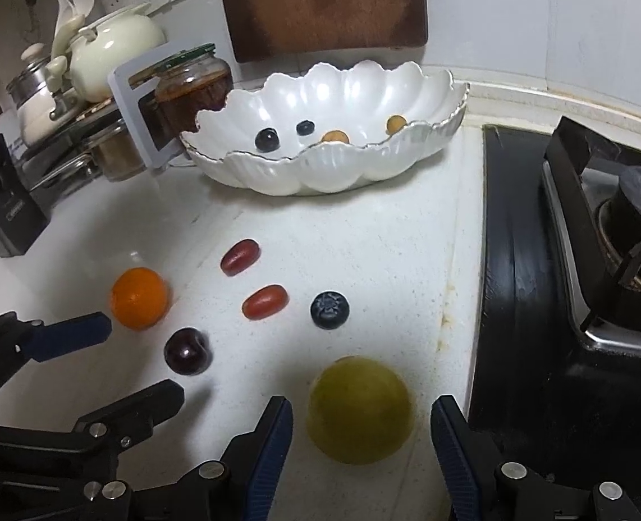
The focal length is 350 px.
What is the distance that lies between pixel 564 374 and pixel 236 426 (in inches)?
6.97

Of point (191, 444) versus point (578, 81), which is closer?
point (191, 444)

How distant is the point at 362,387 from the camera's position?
0.124m

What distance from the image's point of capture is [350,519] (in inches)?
4.73

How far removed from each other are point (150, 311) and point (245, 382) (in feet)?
0.300

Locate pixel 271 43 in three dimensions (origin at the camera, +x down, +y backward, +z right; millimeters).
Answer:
(-302, -409, -76)

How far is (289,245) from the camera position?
0.858 feet

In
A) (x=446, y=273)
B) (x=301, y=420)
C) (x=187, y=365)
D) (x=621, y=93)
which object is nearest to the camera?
(x=301, y=420)

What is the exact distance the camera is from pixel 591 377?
13.2 centimetres

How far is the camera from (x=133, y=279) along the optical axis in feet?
0.725

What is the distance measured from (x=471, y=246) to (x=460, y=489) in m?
0.183

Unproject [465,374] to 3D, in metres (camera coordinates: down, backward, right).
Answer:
(0.057, -0.159, 0.074)

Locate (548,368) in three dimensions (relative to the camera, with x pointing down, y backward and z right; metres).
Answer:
(0.053, -0.144, 0.117)

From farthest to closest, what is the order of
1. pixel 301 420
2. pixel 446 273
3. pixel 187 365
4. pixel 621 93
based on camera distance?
pixel 621 93 > pixel 446 273 > pixel 187 365 > pixel 301 420

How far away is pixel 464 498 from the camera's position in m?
0.066

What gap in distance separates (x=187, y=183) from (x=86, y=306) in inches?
7.40

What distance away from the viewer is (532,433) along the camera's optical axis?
0.403ft

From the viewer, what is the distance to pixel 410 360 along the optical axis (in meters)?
0.173

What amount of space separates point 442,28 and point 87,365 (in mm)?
511

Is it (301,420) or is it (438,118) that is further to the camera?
(438,118)

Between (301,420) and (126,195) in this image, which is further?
(126,195)

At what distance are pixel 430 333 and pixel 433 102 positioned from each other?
0.280 m

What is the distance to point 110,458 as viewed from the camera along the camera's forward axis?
9.1 centimetres
